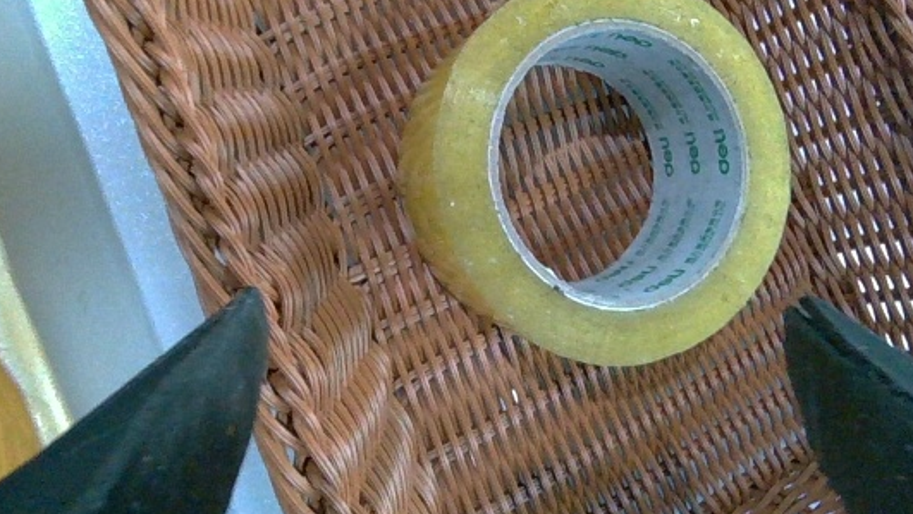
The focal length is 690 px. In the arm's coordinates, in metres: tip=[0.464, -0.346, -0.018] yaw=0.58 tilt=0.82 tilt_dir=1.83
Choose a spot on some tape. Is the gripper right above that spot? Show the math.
Tape: pixel (635, 30)
Going straight down, the gripper lands at: (356, 328)
Gap right in the image: about 0.065 m
Gap up in the image: about 0.085 m
Image right, in the arm's axes = (cos(yaw), sin(yaw)) = (cos(0.58), sin(0.58)) = (0.836, 0.548)
Image up, in the arm's axes = (-sin(yaw), cos(yaw)) = (-0.548, 0.836)
Move = gap right * image right + gap up * image up = 0.065 * (0.836, 0.548) + 0.085 * (-0.548, 0.836) = (0.008, 0.107) m
Goal = tip + move = (0.464, -0.346) + (0.008, 0.107) = (0.472, -0.239) m
Distance to move = sqrt(0.008^2 + 0.107^2) = 0.107 m
Lined up (within 0.02 m)? 0.107 >= 0.02, so no
